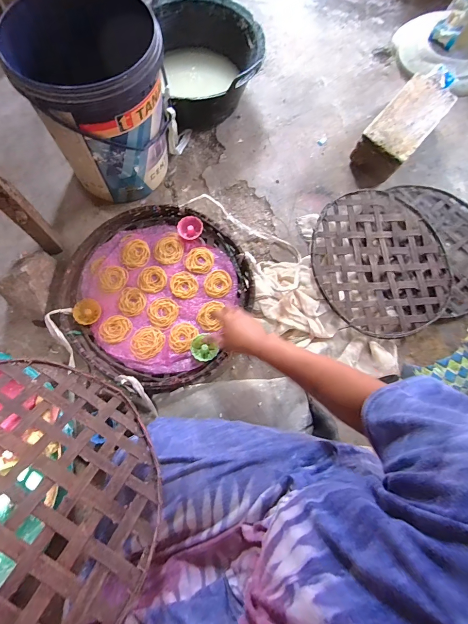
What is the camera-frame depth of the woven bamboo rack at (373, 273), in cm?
86.6
